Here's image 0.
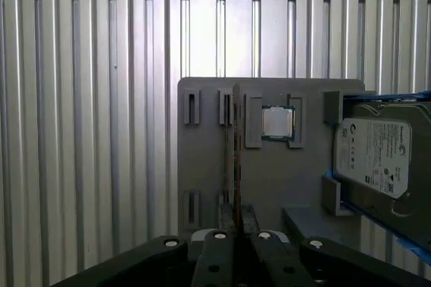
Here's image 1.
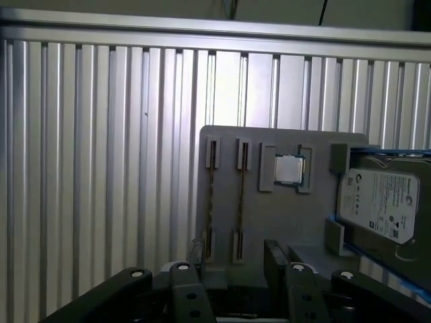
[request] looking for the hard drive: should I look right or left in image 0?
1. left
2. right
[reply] 2
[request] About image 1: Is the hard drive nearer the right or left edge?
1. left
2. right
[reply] 2
